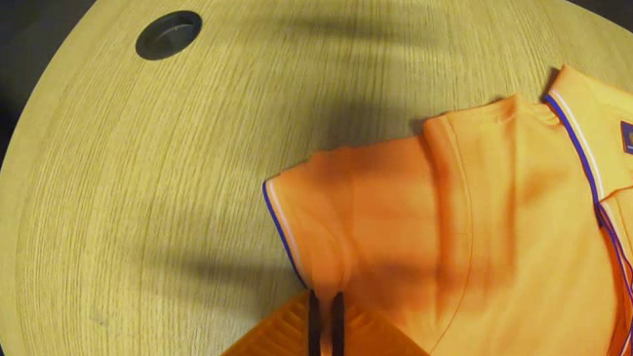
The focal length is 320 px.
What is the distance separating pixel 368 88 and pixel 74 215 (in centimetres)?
21.4

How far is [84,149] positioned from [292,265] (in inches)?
6.71

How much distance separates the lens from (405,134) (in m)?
0.167

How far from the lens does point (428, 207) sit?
0.492 ft

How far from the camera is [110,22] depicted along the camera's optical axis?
0.214 meters

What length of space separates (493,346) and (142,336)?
19.6 centimetres

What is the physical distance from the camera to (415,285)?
13.8 cm

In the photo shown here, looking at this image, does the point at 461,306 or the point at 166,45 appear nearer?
the point at 461,306

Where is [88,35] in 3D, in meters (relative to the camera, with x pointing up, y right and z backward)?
(0.155, -0.225, -0.213)

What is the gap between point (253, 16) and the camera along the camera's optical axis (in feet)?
0.659

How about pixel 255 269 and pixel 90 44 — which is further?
pixel 90 44

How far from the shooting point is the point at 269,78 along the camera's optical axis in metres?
0.183

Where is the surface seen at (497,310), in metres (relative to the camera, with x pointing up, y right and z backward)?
(-0.079, 0.093, -0.128)

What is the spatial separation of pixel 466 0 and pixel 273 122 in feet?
0.653

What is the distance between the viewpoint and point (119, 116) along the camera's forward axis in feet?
0.596

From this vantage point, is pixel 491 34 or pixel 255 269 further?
pixel 491 34

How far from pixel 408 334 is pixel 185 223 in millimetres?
132

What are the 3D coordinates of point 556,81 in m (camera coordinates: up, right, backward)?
(0.078, 0.170, -0.164)

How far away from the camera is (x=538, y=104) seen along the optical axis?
0.164m

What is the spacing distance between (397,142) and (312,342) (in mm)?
119

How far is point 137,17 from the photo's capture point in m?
0.212
